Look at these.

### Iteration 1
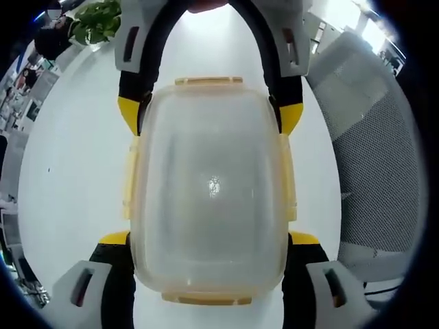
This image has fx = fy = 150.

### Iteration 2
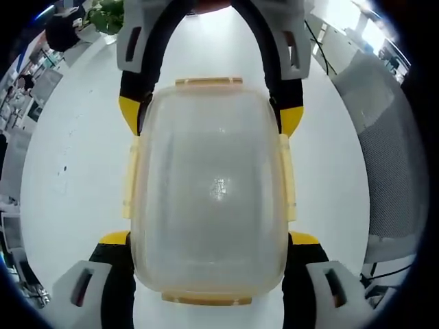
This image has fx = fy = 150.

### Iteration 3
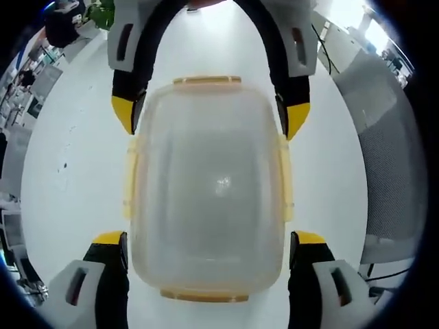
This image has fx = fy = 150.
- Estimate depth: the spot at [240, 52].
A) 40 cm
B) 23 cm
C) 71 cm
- B) 23 cm
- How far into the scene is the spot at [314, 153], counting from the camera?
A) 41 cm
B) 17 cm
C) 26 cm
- B) 17 cm
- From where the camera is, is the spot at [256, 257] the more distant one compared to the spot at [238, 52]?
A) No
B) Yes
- A) No
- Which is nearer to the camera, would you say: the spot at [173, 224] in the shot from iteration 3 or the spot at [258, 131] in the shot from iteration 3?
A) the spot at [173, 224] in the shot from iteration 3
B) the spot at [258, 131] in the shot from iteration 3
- A) the spot at [173, 224] in the shot from iteration 3
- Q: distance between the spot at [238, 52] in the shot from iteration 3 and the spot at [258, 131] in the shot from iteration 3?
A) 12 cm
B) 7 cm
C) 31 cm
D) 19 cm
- D) 19 cm
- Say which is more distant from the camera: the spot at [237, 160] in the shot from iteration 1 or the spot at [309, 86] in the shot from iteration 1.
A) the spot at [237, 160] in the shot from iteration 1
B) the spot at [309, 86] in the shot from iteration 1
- B) the spot at [309, 86] in the shot from iteration 1
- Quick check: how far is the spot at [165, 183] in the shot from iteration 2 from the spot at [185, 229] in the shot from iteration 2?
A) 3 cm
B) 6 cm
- B) 6 cm
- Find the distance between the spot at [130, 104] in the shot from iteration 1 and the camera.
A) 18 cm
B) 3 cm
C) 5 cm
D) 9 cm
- D) 9 cm
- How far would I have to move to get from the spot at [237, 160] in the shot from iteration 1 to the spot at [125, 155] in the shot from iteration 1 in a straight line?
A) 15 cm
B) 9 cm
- A) 15 cm
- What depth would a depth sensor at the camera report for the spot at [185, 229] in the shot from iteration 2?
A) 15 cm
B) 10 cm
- A) 15 cm
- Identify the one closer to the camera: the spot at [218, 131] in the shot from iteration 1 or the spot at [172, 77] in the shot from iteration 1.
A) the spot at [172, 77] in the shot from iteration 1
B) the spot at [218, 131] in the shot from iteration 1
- B) the spot at [218, 131] in the shot from iteration 1
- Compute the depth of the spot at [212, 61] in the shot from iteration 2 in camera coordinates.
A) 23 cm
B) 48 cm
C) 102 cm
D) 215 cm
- A) 23 cm
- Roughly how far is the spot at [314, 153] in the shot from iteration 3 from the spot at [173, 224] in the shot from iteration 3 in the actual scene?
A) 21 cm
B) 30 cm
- A) 21 cm
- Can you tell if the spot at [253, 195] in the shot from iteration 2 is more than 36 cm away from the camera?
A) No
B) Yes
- A) No
